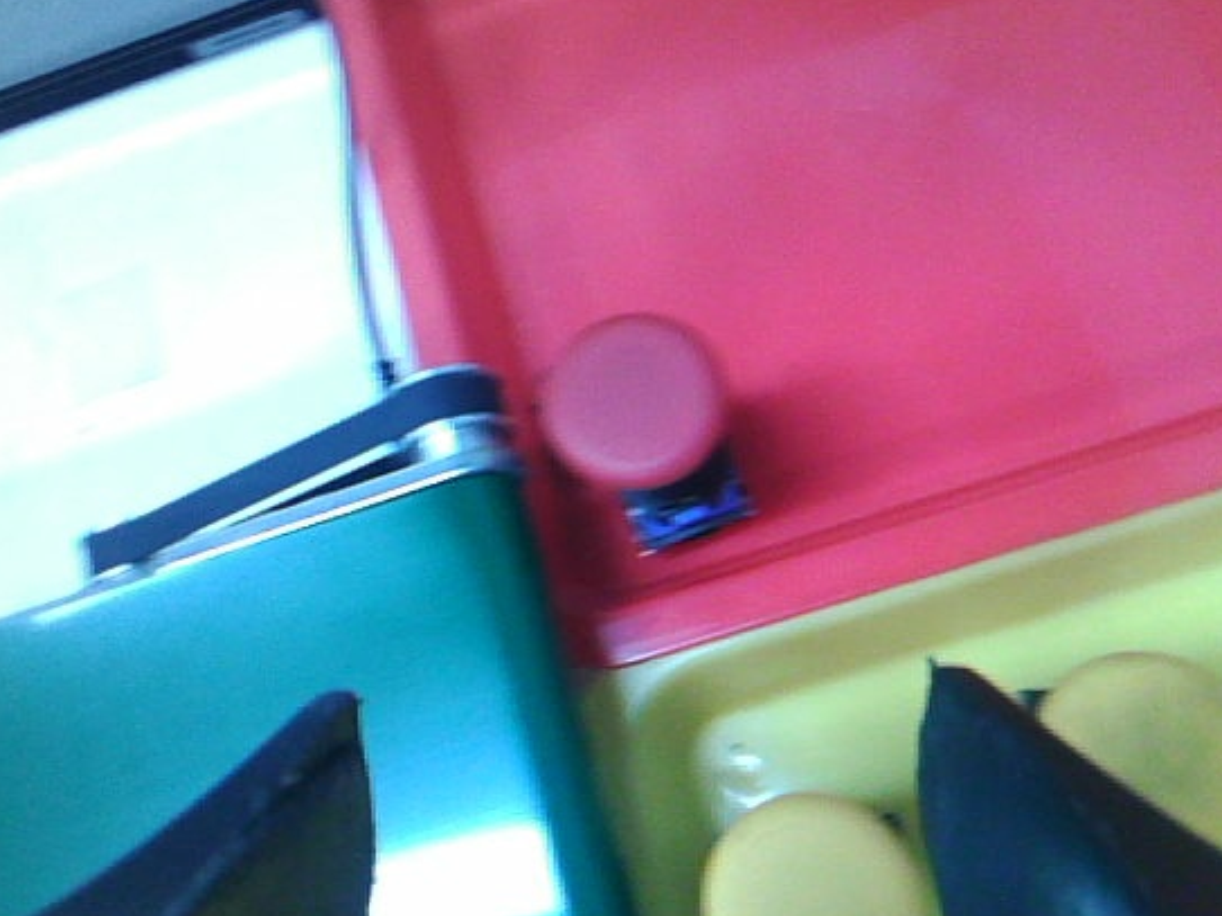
Operator: I'd like to know the distance between the red button near (631, 399) and the red tray near (1002, 219). Answer in centimeters. Number only.
Robot: 14.1
Operator: Between the red button near (631, 399) and the yellow button near (815, 905), what's closest to the camera?
Robot: yellow button
Operator: How wide is the red button near (631, 399), so I know how far to open the claw? Answer in centimeters. Number only.
Robot: 3.8
